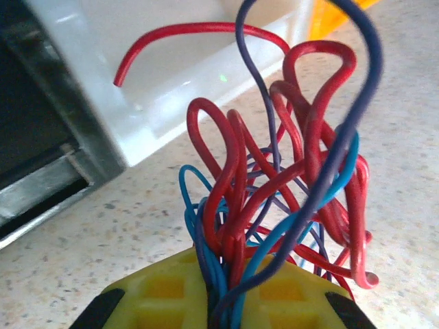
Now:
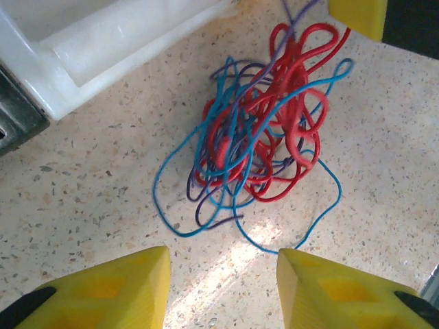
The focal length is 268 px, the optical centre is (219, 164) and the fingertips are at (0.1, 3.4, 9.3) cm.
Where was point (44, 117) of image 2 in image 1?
[124, 167]
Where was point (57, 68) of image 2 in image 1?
[144, 126]
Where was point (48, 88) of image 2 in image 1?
[133, 143]
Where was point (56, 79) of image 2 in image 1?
[141, 135]
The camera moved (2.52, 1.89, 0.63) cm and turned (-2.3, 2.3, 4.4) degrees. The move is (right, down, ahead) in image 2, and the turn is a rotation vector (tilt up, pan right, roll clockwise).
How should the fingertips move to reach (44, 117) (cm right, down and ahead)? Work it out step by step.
Same point in image 1: (124, 167)
Lens distortion: small
Without the rotation = (124, 167) rotated by (2.3, -2.3, -4.4) degrees = (112, 164)
Disparity in x = 112 - 44 = 68 px
Pixels from centre = 112 - 219 = -107 px
Depth = (focal length * move right - pixels from centre * move ahead) / disparity = (268 * 2.52 - (-107) * 0.63) / 68 = (675.36 - (-67.41)) / 68 = 742.77 / 68 = 10.9 cm
Right of the camera = (x - centre x) * depth / focal length = (44 - 219) * 10.9 / 268 = -7.1 cm
Down from the camera = (y - centre y) * depth / focal length = (117 - 164) * 10.9 / 268 = -1.9 cm
Offset = (right, down, depth) - fingertips = (-7.1, -1.9, 10.9) - (0.1, 3.4, 9.3) = (-7.2, -5.3, 1.6) cm
Would closing now pinch that exact spot? no
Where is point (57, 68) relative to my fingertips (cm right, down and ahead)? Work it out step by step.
Same point in image 1: (144, 126)
Lens distortion: small
Without the rotation = (144, 126) rotated by (2.3, -2.3, -4.4) degrees = (129, 121)
Disparity in x = 129 - 57 = 72 px
Pixels from centre = 129 - 219 = -90 px
Depth = (focal length * move right - pixels from centre * move ahead) / disparity = (268 * 2.52 - (-90) * 0.63) / 72 = (675.36 - (-56.7)) / 72 = 732.06 / 72 = 10.2 cm
Right of the camera = (x - centre x) * depth / focal length = (57 - 219) * 10.2 / 268 = -6.2 cm
Down from the camera = (y - centre y) * depth / focal length = (68 - 164) * 10.2 / 268 = -3.7 cm
Offset = (right, down, depth) - fingertips = (-6.2, -3.7, 10.2) - (0.1, 3.4, 9.3) = (-6.3, -7.1, 0.9) cm
Would closing now pinch that exact spot? no
